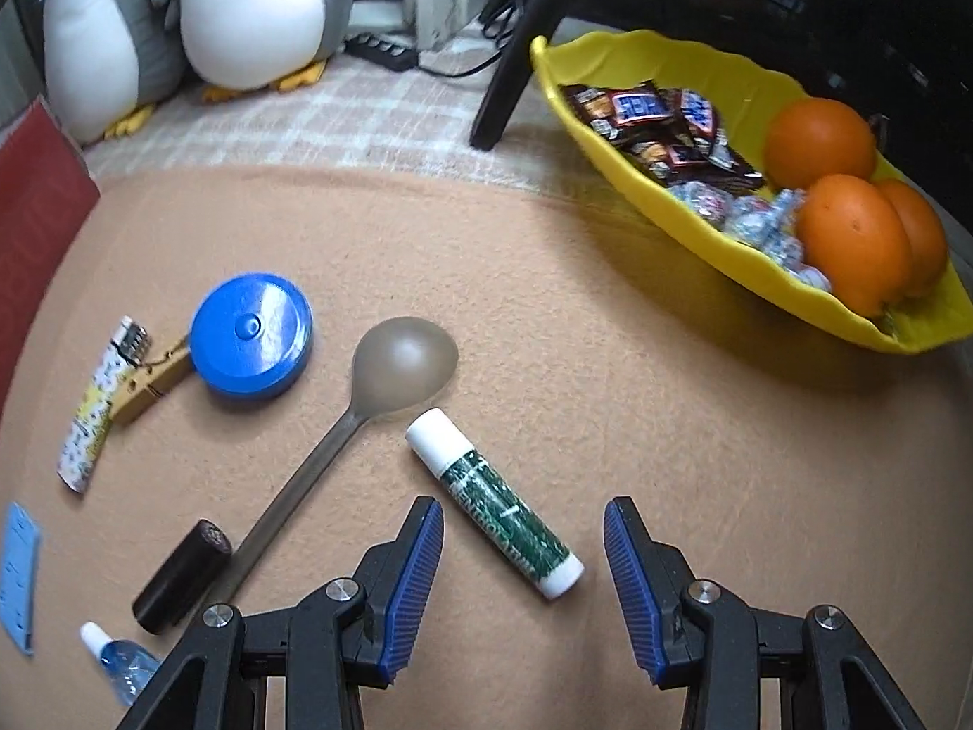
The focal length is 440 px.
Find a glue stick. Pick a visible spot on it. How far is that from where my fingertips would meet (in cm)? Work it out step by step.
Where the fingertips would meet: at (525, 515), depth ≈ 12.9 cm
Glue stick: at (537, 552), depth ≈ 12.4 cm
Forward = object depth - fingertip depth = 12.4 - 12.9 = -0.5 cm
Right of the fingertips ≈ 0.4 cm
Down from the fingertips ≈ 1.0 cm
Total distance = √(forward² + right² + down²) = √((-0.5)² + 0.4² + 1.0²) = 1.2 cm
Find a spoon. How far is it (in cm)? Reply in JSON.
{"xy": [404, 359], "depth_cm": 14.8}
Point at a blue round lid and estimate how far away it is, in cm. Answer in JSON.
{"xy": [252, 330], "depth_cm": 13.5}
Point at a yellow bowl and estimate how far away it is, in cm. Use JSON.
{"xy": [748, 95], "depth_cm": 21.0}
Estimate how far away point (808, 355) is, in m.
0.181
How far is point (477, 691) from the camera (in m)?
0.120
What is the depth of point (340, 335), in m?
0.155
